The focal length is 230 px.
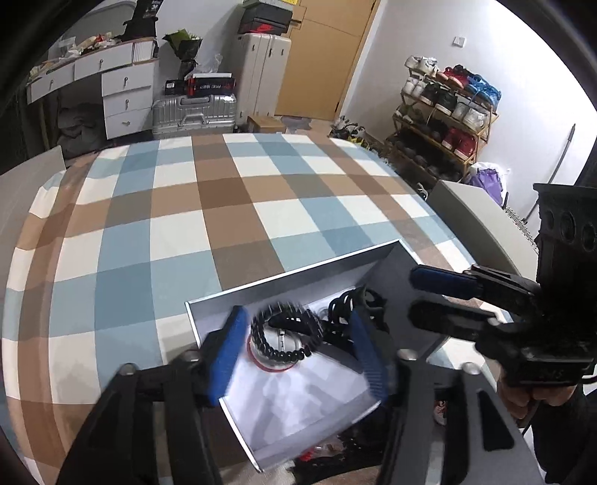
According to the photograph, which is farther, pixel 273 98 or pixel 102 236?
pixel 273 98

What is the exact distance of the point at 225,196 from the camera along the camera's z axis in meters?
0.273

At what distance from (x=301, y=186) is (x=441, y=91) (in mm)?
1348

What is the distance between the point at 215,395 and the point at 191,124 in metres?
1.288

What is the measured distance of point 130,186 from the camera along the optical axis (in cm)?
24.4

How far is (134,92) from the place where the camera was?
808 mm

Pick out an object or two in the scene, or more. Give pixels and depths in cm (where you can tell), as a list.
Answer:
- shallow grey cardboard box (291, 278): 14.7 cm
- black beaded bracelet (286, 338)

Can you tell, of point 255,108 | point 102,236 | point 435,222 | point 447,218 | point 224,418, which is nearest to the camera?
point 224,418

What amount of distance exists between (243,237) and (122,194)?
0.187 m

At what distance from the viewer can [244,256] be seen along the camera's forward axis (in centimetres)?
22.1

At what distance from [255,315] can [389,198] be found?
322mm

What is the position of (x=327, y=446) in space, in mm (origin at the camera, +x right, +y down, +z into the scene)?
(21, 140, 125)

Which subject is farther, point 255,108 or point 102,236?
point 255,108

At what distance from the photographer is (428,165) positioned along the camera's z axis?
1230mm

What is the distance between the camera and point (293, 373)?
158mm

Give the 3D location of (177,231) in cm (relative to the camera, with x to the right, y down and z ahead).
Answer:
(-12.9, -2.6, 22.0)

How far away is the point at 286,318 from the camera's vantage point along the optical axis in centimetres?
16.8

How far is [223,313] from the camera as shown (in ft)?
0.459
